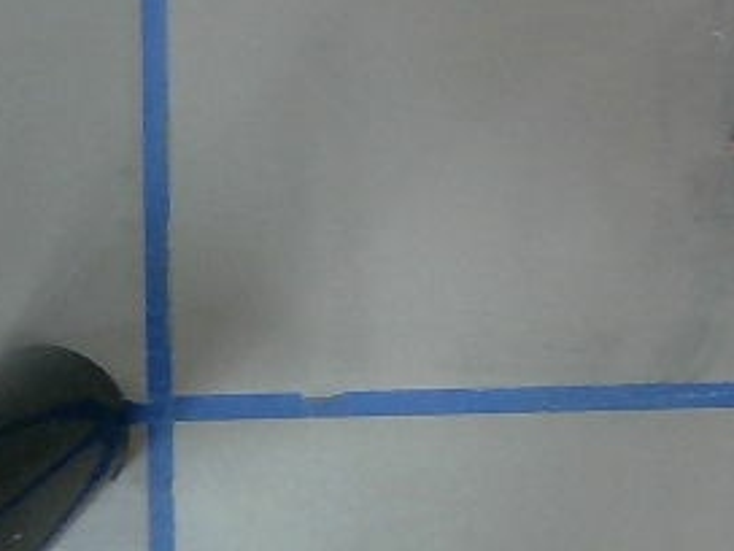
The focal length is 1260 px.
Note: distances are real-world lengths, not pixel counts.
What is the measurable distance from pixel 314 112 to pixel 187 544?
0.17 meters

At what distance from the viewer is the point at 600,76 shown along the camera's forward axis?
1.540ft

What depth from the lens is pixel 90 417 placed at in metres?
0.47

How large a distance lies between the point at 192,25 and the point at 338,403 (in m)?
0.15

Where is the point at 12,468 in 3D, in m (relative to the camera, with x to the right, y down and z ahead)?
(-0.104, 0.056, 0.389)

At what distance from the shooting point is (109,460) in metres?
0.48

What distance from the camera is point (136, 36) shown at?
1.595 ft

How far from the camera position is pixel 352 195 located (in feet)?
1.59

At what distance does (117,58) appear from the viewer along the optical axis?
0.49 meters

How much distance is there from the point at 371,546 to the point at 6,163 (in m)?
0.20

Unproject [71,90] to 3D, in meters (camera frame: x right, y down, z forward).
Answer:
(-0.112, -0.071, 0.491)

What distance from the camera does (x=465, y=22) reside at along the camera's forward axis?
47.3cm

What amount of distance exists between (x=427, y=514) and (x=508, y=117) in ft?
0.51

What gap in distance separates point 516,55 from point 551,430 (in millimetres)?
145

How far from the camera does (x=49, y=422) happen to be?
1.415 ft

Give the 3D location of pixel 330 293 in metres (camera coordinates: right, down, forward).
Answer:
(-0.014, 0.007, 0.488)

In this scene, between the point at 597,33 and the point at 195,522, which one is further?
the point at 195,522

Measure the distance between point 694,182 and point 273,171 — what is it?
0.16 metres

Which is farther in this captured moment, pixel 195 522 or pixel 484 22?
pixel 195 522

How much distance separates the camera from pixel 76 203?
1.624 ft
